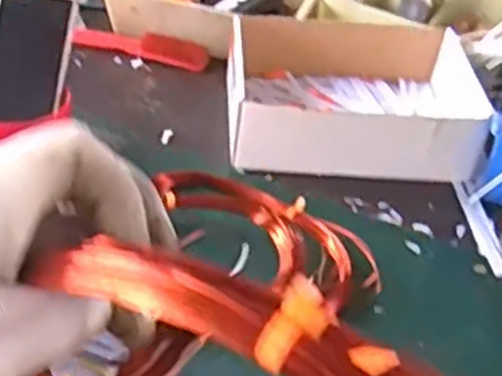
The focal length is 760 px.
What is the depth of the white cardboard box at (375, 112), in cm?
79.0
